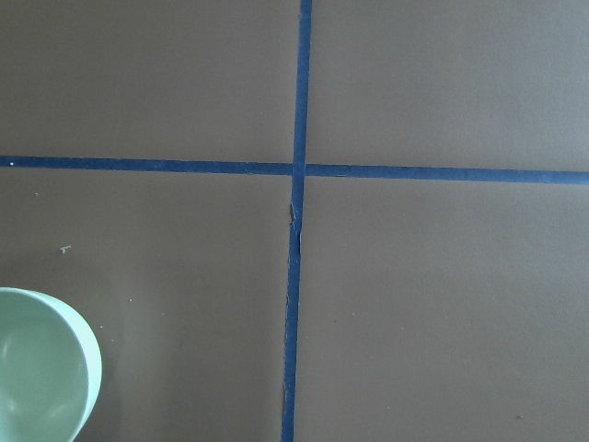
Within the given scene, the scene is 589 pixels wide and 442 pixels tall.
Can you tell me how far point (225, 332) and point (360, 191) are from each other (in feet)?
0.54

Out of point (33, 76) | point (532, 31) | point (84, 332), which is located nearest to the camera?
point (84, 332)

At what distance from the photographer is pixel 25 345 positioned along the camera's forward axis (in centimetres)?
35.9

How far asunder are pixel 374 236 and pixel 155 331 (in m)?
0.20

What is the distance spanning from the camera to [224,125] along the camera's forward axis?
0.36 m

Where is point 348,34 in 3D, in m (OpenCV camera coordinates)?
(0.044, -0.156, 0.360)

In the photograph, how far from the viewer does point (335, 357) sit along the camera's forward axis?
1.156 ft

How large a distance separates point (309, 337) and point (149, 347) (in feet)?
0.45

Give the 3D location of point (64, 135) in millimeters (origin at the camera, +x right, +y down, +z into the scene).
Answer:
(-201, -73, 371)

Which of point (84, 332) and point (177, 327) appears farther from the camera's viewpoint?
point (177, 327)

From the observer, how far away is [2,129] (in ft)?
1.23

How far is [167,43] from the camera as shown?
0.37 meters

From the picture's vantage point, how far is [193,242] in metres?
0.36

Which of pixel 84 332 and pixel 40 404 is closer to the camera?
pixel 84 332

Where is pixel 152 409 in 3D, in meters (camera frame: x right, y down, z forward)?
(-0.122, 0.161, 0.360)

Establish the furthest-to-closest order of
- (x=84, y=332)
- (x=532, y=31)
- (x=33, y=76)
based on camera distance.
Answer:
(x=33, y=76) > (x=532, y=31) > (x=84, y=332)

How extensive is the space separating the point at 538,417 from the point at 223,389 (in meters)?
0.26

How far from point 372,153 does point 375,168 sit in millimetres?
13

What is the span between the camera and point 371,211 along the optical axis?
0.35 metres

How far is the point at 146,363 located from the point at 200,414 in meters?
0.06

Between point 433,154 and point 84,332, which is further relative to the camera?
point 433,154

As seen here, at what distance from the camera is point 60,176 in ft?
1.22

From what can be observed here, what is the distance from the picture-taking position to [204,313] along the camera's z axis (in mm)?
360
